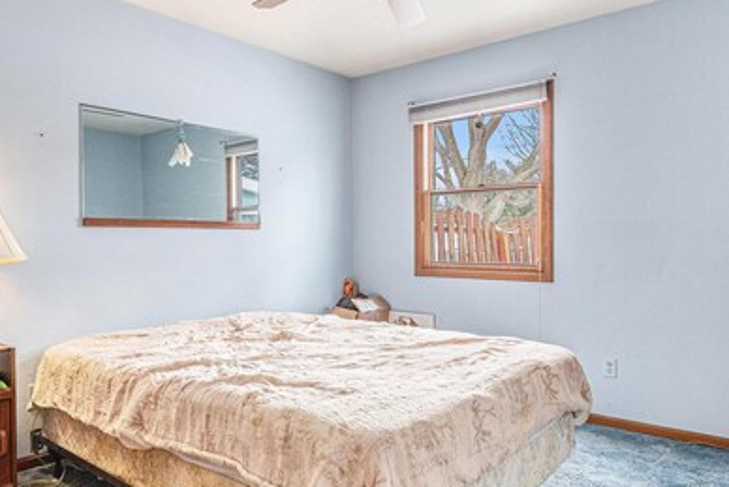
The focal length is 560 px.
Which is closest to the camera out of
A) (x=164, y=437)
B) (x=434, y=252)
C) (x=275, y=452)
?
(x=275, y=452)

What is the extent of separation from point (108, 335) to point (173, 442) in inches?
48.9

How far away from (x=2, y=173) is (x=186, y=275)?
126 centimetres

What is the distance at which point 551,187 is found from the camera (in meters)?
4.06

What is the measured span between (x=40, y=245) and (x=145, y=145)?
0.92 metres

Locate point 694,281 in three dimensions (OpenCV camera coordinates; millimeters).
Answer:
(1987, 230, 3488)

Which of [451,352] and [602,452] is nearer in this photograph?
[451,352]

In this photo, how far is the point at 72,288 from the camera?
312 cm

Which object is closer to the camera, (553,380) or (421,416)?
(421,416)

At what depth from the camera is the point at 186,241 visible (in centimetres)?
376

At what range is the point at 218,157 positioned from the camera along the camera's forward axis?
3.97 metres

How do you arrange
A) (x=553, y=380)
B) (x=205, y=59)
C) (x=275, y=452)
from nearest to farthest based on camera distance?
(x=275, y=452) < (x=553, y=380) < (x=205, y=59)

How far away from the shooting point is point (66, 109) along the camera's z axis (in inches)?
124

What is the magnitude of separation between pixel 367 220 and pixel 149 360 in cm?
288

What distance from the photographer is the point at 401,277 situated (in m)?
4.82

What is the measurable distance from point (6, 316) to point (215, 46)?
2259mm

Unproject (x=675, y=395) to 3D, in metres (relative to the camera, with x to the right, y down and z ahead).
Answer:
(1.91, 0.94, 3.54)

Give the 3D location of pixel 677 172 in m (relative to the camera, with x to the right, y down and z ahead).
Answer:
(1.92, -0.44, 3.56)

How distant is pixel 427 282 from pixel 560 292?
108cm

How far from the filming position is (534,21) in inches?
153

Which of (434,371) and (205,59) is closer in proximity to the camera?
(434,371)

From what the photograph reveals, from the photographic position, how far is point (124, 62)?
3414 millimetres

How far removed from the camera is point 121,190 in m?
3.38
